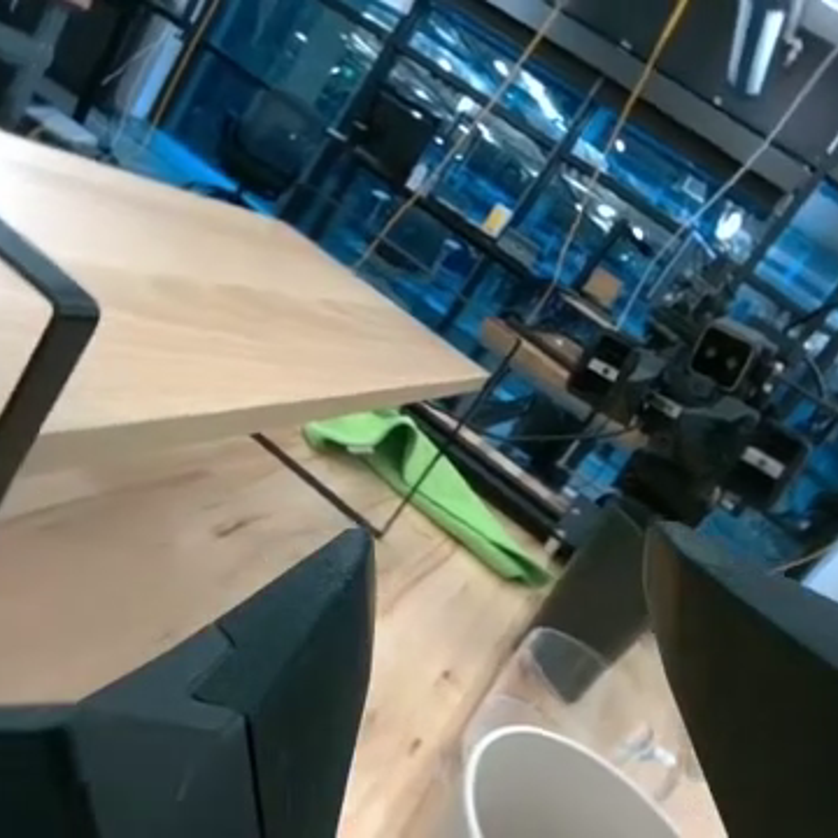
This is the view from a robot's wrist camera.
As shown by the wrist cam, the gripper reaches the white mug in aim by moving down.
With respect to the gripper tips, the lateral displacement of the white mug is 2.0 cm right.
